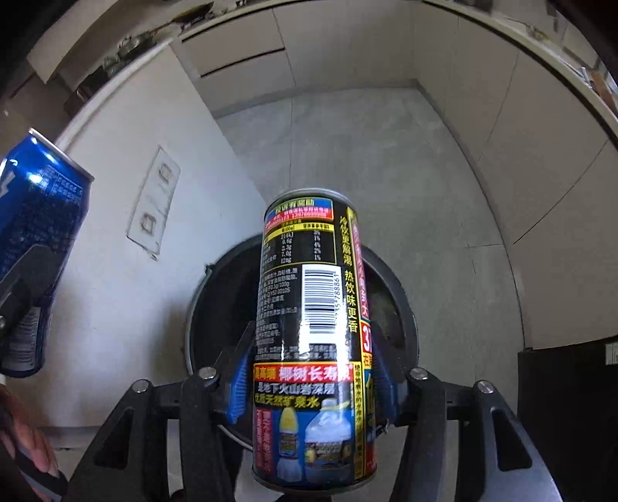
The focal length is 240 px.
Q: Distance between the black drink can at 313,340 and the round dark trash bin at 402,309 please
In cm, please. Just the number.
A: 14.8
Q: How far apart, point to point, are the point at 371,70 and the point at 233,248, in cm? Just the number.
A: 171.0
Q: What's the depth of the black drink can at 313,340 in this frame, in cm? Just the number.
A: 8.1
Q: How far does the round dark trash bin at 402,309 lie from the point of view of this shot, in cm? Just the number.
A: 20.3
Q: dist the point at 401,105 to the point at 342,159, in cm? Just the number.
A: 66.9
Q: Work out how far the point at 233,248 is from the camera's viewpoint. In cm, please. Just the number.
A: 26.0
